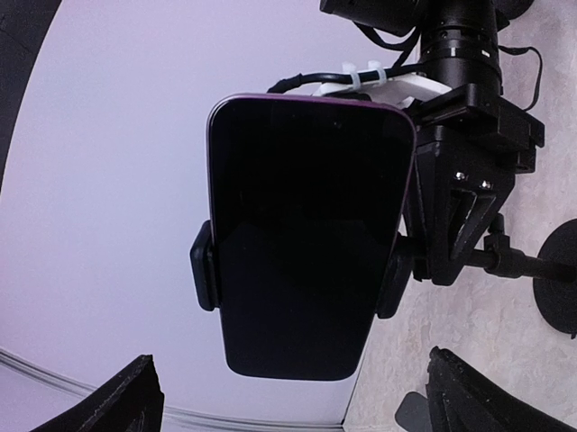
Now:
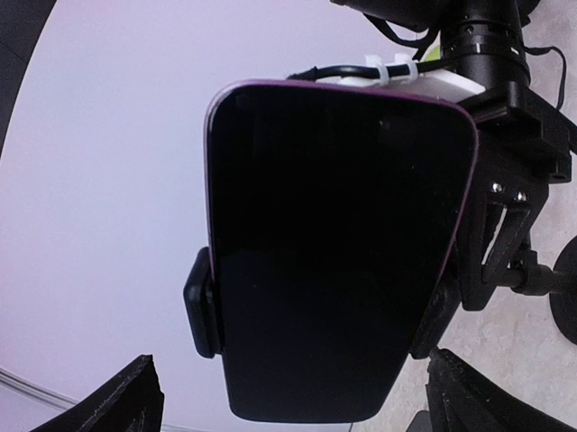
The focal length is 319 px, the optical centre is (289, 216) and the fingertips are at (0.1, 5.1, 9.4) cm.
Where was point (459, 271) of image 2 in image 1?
[427, 249]
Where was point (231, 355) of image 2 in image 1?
[227, 312]
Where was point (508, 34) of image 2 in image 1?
[479, 38]
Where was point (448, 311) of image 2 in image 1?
[402, 275]
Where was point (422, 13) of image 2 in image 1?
[401, 20]
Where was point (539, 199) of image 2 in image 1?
[505, 187]
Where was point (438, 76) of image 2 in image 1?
[406, 80]
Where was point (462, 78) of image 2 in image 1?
[429, 81]
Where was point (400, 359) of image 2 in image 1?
[369, 319]
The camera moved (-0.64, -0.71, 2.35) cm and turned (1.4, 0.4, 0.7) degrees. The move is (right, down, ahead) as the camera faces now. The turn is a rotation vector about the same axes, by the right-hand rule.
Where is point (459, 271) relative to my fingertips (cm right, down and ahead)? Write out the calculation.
In image 1: (427, 249)
Lens distortion: too large to triangulate
Estimated depth ≈ 14.0 cm
Right of the camera ≈ 8.3 cm
Down from the camera ≈ 2.7 cm
From the fingertips = (right, down, depth) - fingertips = (8.3, 2.7, 14.0) - (0.1, 5.1, 9.4) = (8.2, -2.4, 4.6) cm
Between the fingers? no
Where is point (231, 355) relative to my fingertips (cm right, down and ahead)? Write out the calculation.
In image 1: (227, 312)
Lens distortion: too large to triangulate
Estimated depth ≈ 10.5 cm
Right of the camera ≈ -2.1 cm
Down from the camera ≈ 5.0 cm
From the fingertips = (right, down, depth) - fingertips = (-2.1, 5.0, 10.5) - (0.1, 5.1, 9.4) = (-2.2, -0.1, 1.1) cm
Between the fingers? maybe
